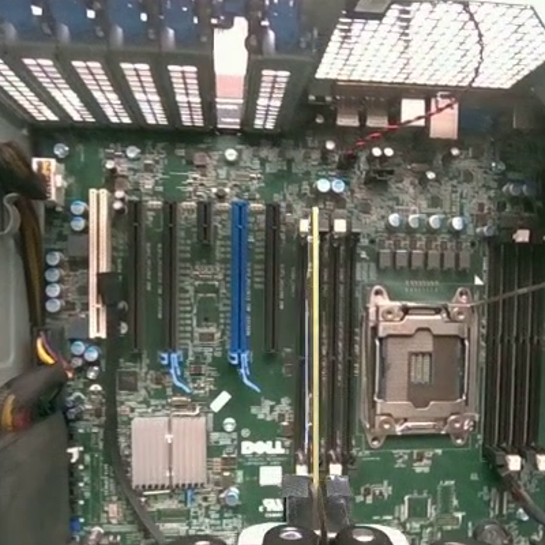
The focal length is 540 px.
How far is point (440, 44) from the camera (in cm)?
25.0
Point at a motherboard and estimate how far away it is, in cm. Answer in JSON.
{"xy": [384, 386], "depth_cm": 33.9}
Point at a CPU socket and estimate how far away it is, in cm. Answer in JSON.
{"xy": [417, 345], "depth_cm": 34.0}
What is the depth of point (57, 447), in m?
0.284
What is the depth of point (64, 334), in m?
0.317
